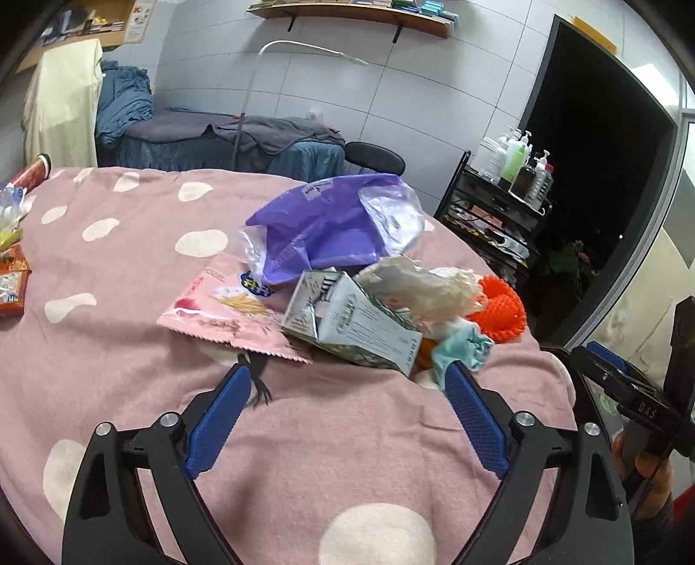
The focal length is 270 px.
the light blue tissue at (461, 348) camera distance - 231 millimeters
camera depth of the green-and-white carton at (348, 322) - 162 millimeters
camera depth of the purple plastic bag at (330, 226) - 220 millimeters
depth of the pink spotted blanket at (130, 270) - 226 millimeters
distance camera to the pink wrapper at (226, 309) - 173 millimeters
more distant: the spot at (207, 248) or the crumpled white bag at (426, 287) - The spot at (207, 248)
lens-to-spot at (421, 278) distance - 201 millimeters
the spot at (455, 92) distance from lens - 965 millimeters
